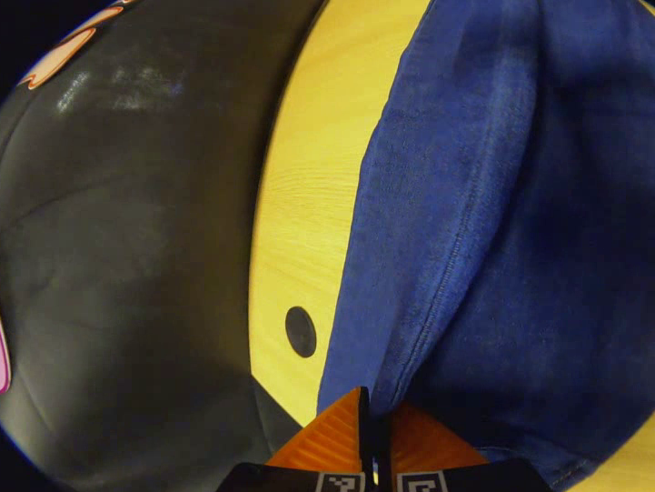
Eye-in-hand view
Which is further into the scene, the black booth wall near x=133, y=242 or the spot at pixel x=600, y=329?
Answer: The black booth wall near x=133, y=242.
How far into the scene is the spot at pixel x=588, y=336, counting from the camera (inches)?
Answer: Approx. 3.3 in.
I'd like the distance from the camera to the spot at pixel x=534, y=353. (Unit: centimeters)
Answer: Approx. 10.2 cm.
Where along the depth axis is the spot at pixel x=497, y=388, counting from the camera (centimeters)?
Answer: Approx. 10.9 cm.
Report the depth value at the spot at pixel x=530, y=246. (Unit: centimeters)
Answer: Approx. 11.1 cm.
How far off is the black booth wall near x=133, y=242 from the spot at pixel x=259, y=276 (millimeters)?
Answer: Approx. 195 mm.
